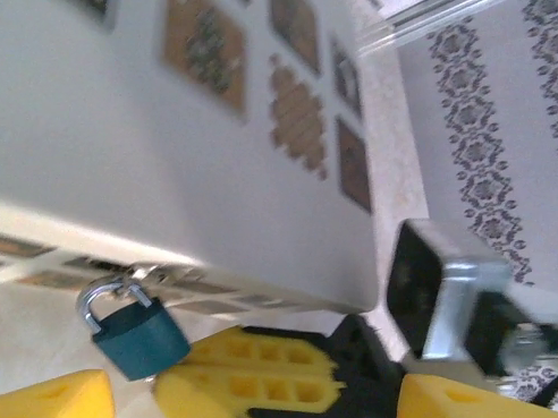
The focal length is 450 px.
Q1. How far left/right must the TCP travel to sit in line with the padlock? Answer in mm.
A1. left: 36 millimetres

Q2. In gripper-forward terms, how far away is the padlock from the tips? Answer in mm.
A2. 41 millimetres

